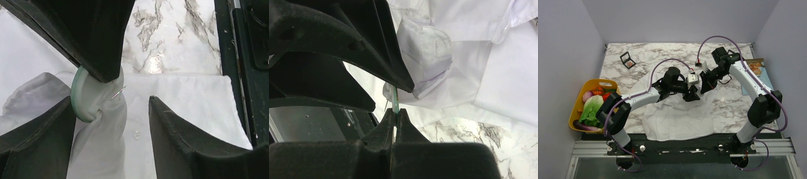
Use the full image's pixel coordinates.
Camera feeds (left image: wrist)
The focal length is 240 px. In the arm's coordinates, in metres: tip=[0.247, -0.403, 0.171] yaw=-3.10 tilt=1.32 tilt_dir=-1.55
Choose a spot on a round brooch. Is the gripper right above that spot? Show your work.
Round brooch: at (85, 97)
Spot straight below the gripper: (111, 102)
Offset right in the picture ≈ -0.015 m
Offset up in the picture ≈ -0.003 m
Picture right, in the arm's axes = (cos(yaw), sin(yaw)) = (cos(-3.10), sin(-3.10)) = (-0.999, -0.042)
Picture up, in the arm's axes = (-sin(yaw), cos(yaw)) = (0.042, -0.999)
Move = offset right × picture right + offset up × picture up = -0.015 × (-0.999, -0.042) + (-0.003) × (0.042, -0.999) = (0.015, 0.004) m
Goal = tip + move = (0.247, -0.403) + (0.015, 0.004) = (0.262, -0.399) m
Length of the move = √(0.015² + 0.004²) = 0.016 m
Lined up (within 0.02 m)? 0.016 < 0.02, so yes
